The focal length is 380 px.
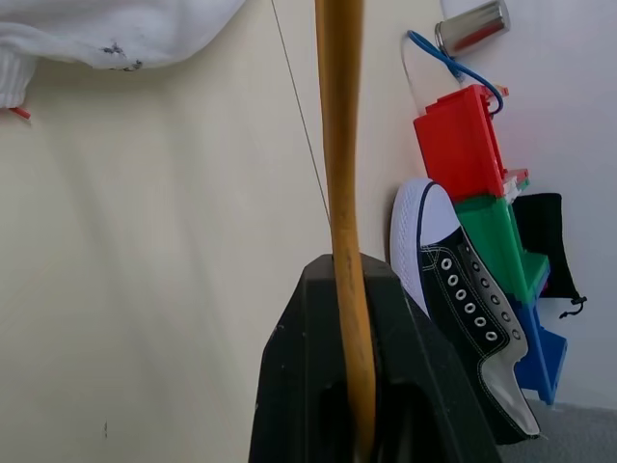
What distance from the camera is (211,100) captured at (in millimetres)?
228

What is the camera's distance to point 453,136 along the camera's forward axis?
409 mm

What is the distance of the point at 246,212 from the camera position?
23.8cm

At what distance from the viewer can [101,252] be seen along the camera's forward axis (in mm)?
171

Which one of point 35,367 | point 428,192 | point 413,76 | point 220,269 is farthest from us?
point 413,76

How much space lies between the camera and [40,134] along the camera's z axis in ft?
0.52

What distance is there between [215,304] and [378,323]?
163 millimetres

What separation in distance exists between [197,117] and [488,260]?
1.135ft

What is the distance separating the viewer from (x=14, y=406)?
142 mm

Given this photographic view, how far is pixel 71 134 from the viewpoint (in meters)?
0.17

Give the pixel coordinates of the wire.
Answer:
[337,125]

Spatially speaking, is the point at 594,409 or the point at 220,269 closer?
the point at 220,269

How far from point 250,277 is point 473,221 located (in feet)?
0.96

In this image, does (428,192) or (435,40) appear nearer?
(428,192)

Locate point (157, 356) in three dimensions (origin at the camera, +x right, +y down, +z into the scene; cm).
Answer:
(-7.0, 5.9, 18.3)

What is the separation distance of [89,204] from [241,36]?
6.14 inches

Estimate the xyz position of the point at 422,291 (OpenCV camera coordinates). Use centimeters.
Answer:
(10.3, 5.1, 33.2)

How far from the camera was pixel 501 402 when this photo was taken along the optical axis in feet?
1.21
